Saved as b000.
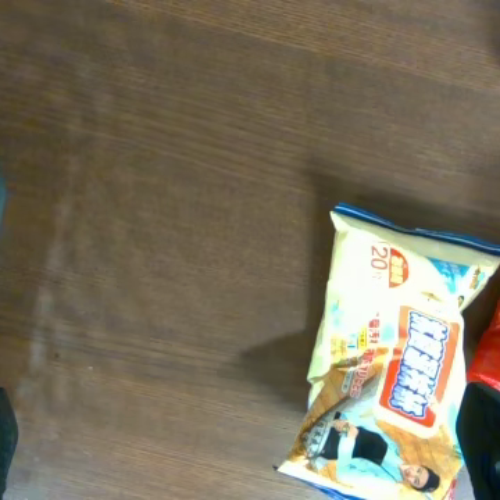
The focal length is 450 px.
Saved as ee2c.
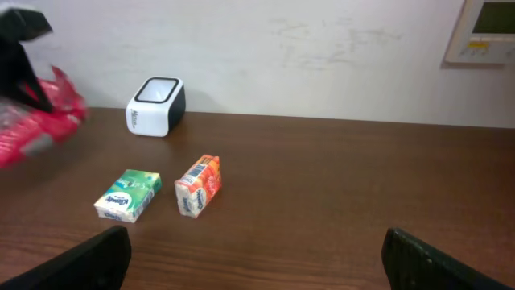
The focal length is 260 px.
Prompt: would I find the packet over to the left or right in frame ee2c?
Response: left

